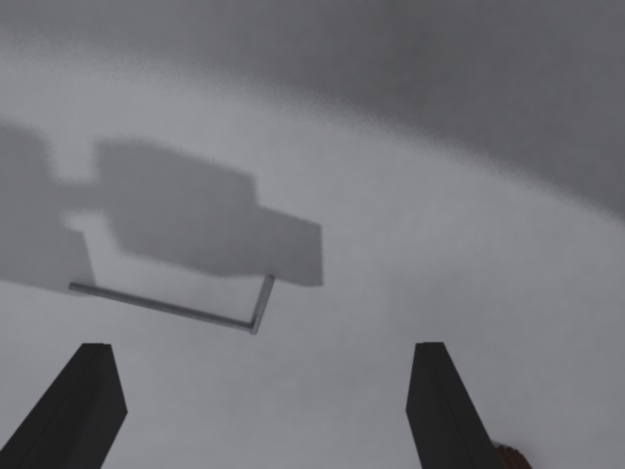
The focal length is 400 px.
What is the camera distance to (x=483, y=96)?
0.132 meters

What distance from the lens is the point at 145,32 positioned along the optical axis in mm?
118

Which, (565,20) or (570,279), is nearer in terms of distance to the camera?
(565,20)

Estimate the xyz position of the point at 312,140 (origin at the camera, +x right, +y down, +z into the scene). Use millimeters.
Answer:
(0, -31, 133)

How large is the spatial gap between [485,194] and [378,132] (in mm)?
47

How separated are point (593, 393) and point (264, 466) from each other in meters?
0.154

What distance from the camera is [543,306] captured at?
0.535 ft

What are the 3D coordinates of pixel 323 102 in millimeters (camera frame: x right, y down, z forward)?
(4, -43, 129)

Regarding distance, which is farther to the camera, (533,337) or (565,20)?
(533,337)

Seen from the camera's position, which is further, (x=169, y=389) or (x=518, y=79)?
(x=169, y=389)

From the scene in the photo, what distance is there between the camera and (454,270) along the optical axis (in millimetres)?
154

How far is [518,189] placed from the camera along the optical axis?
145 mm

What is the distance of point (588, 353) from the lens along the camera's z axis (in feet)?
0.569

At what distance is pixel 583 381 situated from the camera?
0.179 m

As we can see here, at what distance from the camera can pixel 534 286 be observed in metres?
0.160

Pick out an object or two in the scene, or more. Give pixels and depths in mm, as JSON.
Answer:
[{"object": "hex key", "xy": [184, 312], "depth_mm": 148}]

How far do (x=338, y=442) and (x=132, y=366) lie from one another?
0.095 meters

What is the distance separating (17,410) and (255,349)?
9.9 cm
